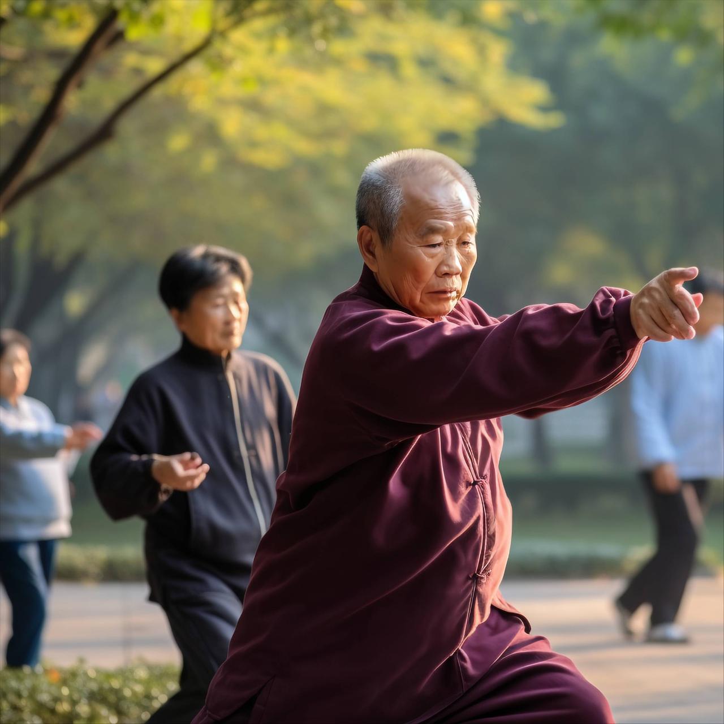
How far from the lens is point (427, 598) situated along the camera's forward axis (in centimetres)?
521

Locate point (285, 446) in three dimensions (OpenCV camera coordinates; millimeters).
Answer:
(-276, 307, 9555)

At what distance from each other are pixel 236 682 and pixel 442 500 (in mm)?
621

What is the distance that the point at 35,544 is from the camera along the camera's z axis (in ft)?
47.3

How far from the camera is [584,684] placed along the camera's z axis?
5.33m

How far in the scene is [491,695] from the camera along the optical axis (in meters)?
5.37

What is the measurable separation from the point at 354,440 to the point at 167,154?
31026 mm

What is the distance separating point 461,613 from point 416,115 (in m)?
29.1

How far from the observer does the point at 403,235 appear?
5328 mm

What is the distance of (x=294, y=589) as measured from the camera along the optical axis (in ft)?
17.5

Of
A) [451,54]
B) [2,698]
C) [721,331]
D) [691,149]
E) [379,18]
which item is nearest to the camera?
[2,698]

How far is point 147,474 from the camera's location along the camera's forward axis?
27.8 feet

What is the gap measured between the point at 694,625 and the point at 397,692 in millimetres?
12301

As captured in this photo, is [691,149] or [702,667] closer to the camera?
[702,667]

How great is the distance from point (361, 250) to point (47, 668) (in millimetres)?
8379

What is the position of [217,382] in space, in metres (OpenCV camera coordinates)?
(-0.51, 0.07, 9.35)

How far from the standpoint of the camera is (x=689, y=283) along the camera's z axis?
619 inches

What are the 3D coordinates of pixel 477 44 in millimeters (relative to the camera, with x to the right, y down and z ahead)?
(917, -2531, 20984)

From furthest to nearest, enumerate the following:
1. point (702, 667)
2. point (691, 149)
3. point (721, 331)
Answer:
point (691, 149) → point (721, 331) → point (702, 667)

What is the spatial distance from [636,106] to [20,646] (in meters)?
42.5

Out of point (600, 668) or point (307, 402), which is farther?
point (600, 668)

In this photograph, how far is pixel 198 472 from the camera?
8.11 metres
